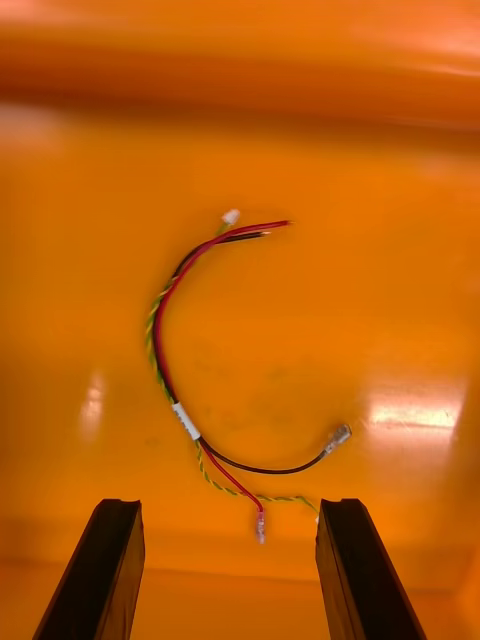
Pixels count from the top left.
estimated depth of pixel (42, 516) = 0.229 metres
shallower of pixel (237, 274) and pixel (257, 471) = Pixel (237, 274)
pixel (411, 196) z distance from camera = 0.151 metres
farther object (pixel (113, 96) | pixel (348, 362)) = Pixel (348, 362)
